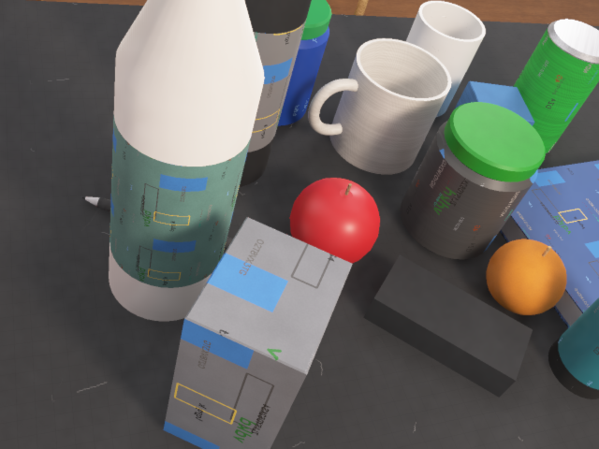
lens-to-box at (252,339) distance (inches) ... 12.3
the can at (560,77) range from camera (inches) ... 23.9
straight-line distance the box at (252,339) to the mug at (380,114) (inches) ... 11.8
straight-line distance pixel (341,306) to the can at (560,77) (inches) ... 12.0
